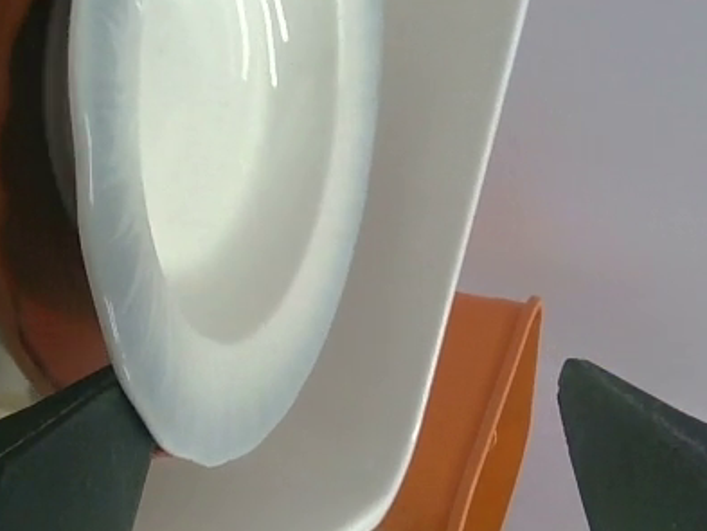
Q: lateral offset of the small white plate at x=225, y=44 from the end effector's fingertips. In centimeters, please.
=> left by 4.1 cm
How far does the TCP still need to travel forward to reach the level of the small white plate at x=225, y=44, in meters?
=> 0.107 m
